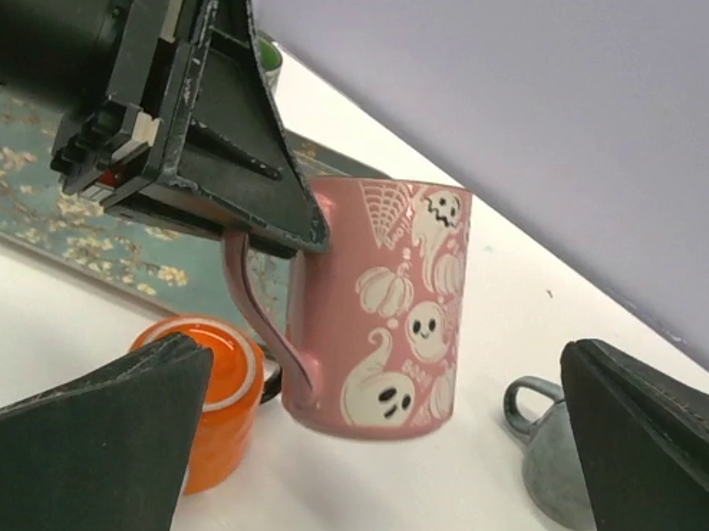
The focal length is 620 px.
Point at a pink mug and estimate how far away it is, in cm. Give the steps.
Pixel: (362, 349)
Edges: (329, 433), (350, 179)
Size in the image = sqrt((350 - 329)^2 + (433 - 179)^2) = 255 px
True size: about 11.3 cm
Depth = focal length * true size / size in the image = 620 * 11.3 / 255 = 27.5 cm
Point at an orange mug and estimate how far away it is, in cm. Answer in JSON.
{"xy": [236, 379], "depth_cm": 37.2}
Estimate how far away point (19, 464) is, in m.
0.08
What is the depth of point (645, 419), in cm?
10.4
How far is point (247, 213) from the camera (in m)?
0.23
